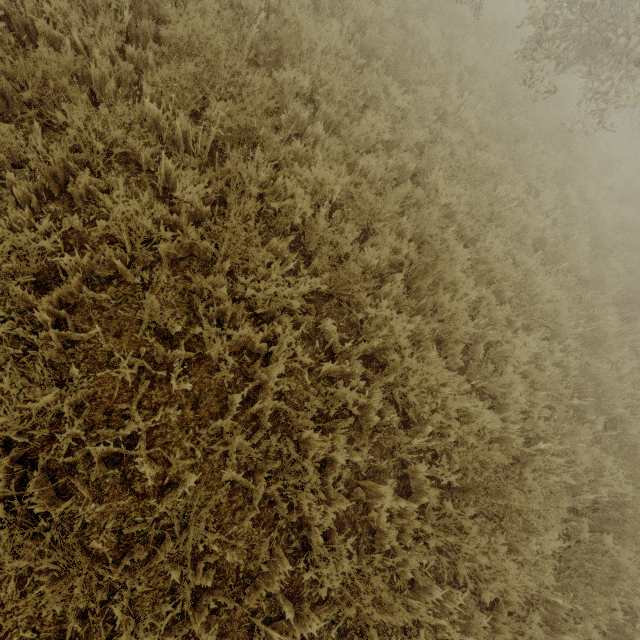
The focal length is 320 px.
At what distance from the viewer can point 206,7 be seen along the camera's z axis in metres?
4.24

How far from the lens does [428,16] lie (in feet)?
25.5

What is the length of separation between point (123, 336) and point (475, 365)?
4.11 metres

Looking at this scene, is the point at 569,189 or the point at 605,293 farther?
the point at 569,189

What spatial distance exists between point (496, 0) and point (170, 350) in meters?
14.5

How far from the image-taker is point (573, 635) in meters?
3.51

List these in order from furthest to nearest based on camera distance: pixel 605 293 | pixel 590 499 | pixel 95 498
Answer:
pixel 605 293, pixel 590 499, pixel 95 498

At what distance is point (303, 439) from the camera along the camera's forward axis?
2.92 meters

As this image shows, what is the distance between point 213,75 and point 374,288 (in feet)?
10.7

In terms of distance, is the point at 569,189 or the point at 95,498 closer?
the point at 95,498

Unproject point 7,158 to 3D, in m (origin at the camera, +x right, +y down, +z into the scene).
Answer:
(-2.70, -1.40, 2.77)

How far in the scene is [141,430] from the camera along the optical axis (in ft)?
7.96

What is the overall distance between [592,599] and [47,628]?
4847mm

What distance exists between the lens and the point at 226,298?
9.40 feet

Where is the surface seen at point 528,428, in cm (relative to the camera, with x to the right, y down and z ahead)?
(265, 138, 407)

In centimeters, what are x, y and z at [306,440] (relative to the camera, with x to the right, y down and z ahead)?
(-12, 110, 292)

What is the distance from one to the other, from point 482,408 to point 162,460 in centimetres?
356

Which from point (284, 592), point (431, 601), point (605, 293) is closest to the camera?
point (284, 592)

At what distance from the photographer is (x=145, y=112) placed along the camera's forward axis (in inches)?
134

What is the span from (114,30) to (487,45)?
9592mm

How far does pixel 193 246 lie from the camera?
10.3 ft

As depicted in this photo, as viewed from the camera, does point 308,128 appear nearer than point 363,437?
No

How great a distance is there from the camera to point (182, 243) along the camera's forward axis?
3.01 meters
